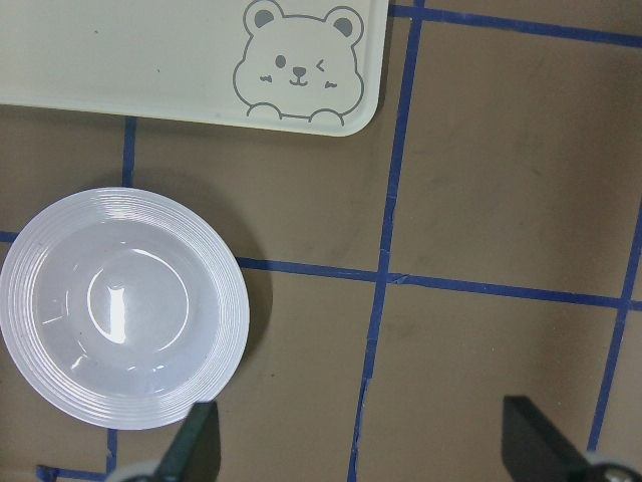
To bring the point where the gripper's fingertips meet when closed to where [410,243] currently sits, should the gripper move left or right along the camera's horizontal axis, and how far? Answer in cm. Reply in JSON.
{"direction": "right", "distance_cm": 7.1}

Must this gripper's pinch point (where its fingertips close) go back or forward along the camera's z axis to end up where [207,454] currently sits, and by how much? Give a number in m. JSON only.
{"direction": "back", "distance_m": 0.028}

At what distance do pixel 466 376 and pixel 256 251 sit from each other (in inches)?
9.43

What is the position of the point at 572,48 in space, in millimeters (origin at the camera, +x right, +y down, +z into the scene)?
(221, -170, 412)

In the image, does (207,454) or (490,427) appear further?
(490,427)

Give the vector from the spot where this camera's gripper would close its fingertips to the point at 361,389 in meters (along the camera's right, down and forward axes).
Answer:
(0.026, 0.089, 0.301)

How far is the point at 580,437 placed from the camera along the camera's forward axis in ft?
1.542

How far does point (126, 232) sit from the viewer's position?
0.415m

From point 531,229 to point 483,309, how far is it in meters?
0.088

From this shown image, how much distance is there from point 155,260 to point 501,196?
324 mm

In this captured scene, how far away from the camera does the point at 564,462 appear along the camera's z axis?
0.111m

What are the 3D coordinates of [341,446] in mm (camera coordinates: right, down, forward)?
(19, 207, 471)

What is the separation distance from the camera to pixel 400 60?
0.413 meters

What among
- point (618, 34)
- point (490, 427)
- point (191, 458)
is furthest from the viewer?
point (490, 427)

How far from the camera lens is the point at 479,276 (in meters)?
0.444

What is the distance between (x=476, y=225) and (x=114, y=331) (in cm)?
35.6

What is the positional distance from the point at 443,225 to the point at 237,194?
194 millimetres

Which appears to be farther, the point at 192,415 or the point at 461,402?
the point at 461,402

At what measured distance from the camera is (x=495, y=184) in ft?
1.412

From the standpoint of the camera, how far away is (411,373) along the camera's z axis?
45.9cm

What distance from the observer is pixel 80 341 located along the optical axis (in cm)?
43.7

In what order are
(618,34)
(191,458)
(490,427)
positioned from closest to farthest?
1. (191,458)
2. (618,34)
3. (490,427)

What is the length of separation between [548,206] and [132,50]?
40.0 centimetres

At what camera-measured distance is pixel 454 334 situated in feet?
1.486

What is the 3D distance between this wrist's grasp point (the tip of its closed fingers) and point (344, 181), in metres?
0.292

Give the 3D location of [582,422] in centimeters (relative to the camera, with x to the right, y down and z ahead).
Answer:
(26.1, 18.2, 46.8)

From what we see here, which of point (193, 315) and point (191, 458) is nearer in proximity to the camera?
point (191, 458)
